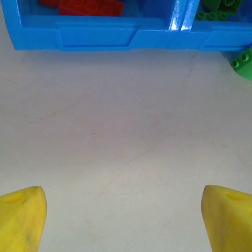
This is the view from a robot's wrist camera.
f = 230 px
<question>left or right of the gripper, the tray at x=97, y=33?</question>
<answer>left</answer>
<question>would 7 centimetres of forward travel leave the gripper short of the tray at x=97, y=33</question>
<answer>yes</answer>
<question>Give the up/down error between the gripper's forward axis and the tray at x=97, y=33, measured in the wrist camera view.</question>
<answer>4.9 centimetres up</answer>
